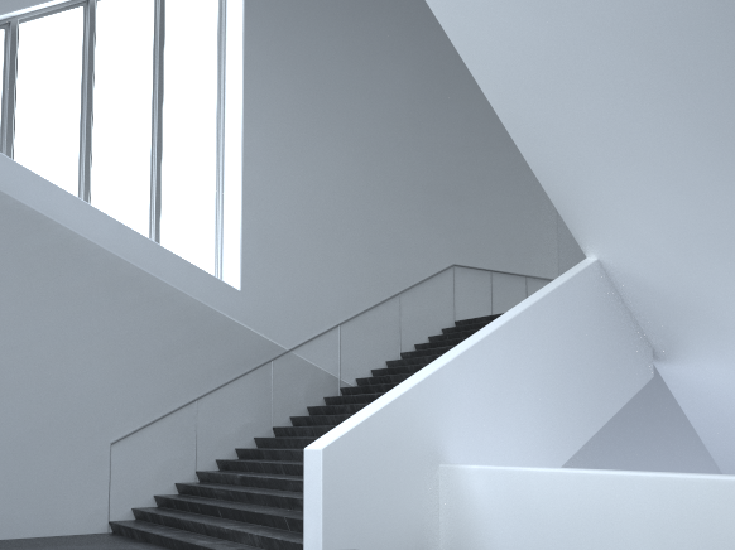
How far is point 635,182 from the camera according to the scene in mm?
12563

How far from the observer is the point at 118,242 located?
16.6 m

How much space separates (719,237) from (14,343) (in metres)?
9.25

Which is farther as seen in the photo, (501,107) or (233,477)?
(233,477)

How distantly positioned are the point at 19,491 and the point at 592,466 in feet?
39.6

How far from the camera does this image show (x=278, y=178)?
1889 centimetres

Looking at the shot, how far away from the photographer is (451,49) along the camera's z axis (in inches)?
883

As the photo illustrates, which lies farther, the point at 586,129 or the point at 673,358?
the point at 673,358

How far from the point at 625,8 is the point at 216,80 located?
1006 centimetres

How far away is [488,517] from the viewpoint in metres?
10.7

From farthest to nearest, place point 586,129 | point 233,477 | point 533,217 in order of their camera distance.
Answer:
point 533,217 → point 233,477 → point 586,129

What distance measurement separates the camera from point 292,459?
51.9 ft

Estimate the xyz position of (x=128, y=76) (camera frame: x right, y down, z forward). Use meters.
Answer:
(-3.81, -3.17, 17.71)

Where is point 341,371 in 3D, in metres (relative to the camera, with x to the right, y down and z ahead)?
(-0.45, 1.68, 19.42)

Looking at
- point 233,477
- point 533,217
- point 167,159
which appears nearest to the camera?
point 233,477

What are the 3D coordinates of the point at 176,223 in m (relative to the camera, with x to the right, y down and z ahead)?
(-3.10, -0.83, 18.06)

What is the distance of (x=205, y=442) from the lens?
17.3 metres

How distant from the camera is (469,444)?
1205 centimetres

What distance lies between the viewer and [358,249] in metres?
20.0

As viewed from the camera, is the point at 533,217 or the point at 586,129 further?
the point at 533,217

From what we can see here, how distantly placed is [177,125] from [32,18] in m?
2.90

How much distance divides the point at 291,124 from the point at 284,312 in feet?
10.7

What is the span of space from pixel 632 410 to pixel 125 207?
1059cm
